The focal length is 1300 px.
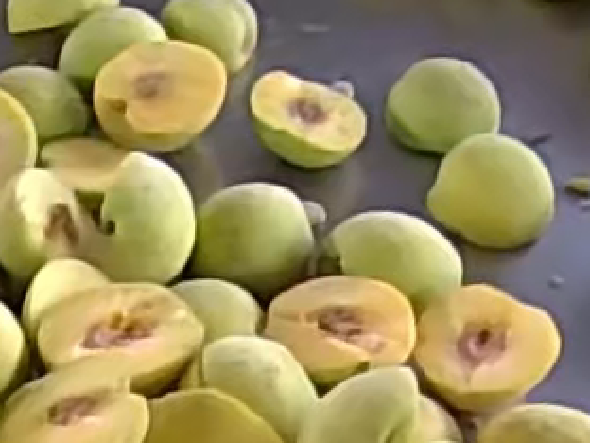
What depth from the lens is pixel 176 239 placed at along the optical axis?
0.555 meters

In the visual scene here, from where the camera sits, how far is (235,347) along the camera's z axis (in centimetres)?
48.3

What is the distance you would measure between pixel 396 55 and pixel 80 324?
282mm

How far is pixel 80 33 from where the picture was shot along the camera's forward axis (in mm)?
658

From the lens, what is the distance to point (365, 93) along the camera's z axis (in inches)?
26.90

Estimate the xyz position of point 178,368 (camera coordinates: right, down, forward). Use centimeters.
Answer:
(-4.3, 5.4, 47.9)

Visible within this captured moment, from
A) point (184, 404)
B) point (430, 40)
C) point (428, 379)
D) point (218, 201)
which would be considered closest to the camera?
point (184, 404)

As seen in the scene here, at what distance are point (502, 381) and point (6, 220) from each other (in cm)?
21.2

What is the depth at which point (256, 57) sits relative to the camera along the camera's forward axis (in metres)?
0.694

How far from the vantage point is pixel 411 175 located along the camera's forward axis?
0.644m

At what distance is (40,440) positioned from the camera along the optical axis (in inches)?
16.74

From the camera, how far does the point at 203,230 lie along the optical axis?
56.9cm

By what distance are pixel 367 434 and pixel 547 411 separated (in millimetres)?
97

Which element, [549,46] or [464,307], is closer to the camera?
[464,307]

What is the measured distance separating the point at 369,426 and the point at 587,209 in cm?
23.7

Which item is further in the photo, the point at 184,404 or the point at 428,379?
the point at 428,379

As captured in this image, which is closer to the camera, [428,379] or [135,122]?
[428,379]

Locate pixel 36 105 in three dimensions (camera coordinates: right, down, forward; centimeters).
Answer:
(-12.1, -5.4, 60.8)

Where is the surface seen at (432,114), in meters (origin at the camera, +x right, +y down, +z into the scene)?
(0.069, -0.053, 0.657)

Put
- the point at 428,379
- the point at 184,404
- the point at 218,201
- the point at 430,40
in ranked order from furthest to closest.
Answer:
the point at 430,40
the point at 218,201
the point at 428,379
the point at 184,404

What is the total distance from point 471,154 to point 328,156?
6.7 centimetres

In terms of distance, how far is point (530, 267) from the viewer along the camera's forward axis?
1.996 ft

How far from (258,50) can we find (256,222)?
0.151m
